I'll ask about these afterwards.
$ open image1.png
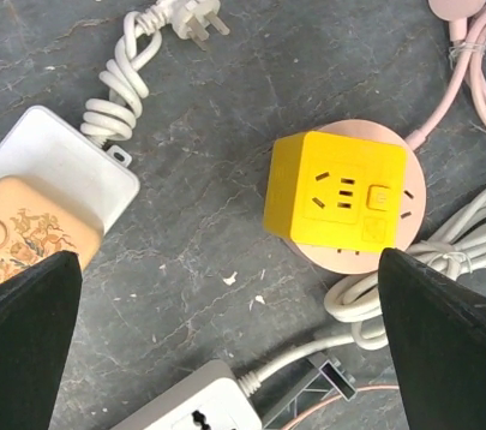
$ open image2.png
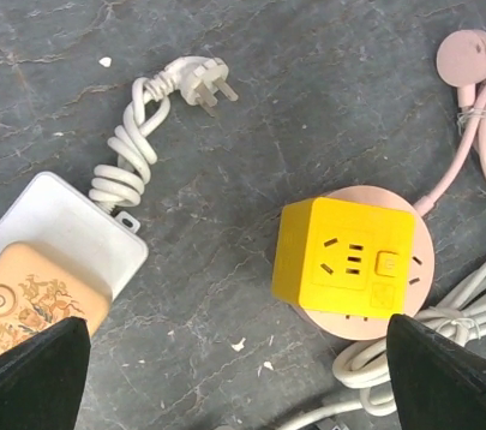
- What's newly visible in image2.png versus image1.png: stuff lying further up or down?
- Up
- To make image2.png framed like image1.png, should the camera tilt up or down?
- Down
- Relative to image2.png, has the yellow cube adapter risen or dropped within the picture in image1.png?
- Risen
